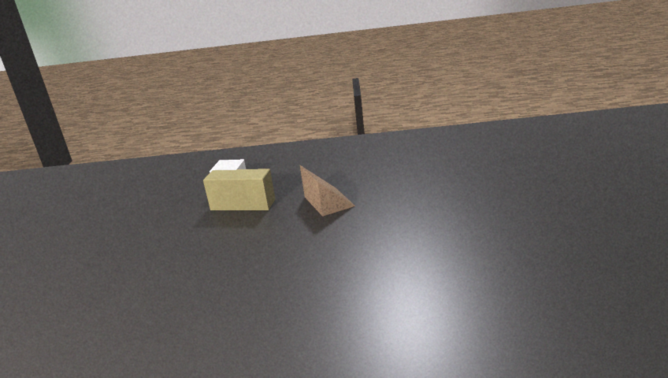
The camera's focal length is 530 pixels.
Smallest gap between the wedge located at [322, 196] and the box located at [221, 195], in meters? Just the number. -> 0.03
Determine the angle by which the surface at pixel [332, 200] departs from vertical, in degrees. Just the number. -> 0
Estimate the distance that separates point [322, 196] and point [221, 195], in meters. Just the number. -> 0.12
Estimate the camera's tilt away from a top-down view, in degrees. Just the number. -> 64
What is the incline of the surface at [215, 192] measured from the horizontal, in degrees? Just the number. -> 90
